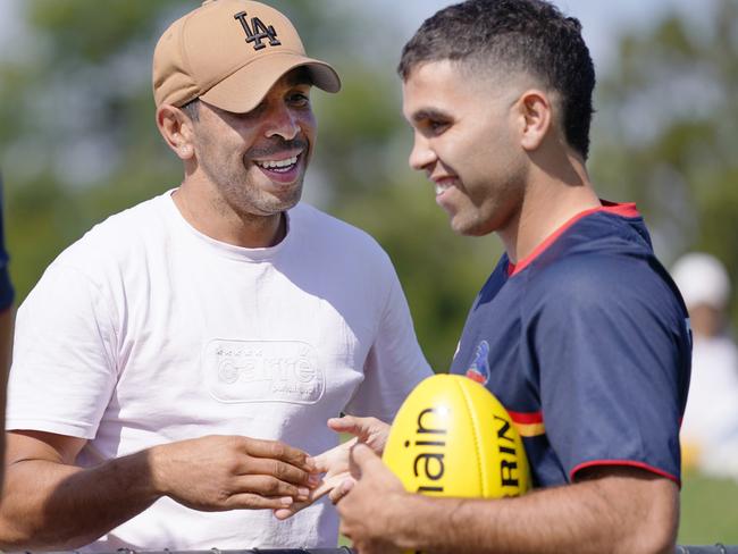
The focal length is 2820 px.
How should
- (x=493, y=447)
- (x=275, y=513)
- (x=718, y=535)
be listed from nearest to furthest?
(x=493, y=447), (x=275, y=513), (x=718, y=535)

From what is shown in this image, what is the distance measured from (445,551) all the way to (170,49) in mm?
4095

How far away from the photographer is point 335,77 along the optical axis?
10.4m

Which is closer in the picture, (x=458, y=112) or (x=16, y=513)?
(x=458, y=112)

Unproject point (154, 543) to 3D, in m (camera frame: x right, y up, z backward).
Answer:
(-0.72, -0.89, -9.45)

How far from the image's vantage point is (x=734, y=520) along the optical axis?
17016 mm

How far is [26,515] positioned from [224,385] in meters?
0.84

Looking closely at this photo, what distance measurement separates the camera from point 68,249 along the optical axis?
9.59 m

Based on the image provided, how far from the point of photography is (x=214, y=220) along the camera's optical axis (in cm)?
1000

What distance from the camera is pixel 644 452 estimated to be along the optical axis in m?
6.35

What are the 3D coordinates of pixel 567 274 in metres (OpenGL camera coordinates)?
(0.47, 0.01, -6.65)

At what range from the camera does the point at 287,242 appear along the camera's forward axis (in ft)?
33.6

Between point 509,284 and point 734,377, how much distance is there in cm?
1875

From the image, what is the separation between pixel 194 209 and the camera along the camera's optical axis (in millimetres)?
10047

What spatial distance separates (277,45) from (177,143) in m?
0.59

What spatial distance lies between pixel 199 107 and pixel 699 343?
54.4 ft

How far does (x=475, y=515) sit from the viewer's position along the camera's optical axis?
6.45m

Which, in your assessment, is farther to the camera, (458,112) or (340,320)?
(340,320)

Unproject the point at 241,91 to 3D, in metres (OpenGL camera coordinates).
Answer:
(-0.45, 0.65, -9.91)

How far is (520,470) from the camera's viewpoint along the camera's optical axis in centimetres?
692

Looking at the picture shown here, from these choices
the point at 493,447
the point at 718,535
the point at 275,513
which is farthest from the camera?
the point at 718,535

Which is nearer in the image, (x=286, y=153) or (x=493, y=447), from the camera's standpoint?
(x=493, y=447)

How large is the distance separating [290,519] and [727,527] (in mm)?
7539
